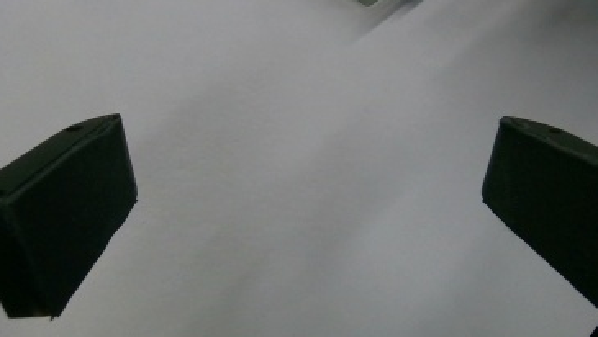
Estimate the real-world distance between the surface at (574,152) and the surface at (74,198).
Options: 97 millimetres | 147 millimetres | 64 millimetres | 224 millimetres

97 millimetres

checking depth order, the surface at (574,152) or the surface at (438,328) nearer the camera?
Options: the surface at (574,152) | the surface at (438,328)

the surface at (574,152)

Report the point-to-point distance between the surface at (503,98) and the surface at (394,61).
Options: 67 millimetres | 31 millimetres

67 millimetres

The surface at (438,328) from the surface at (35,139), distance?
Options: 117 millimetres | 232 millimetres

232 millimetres

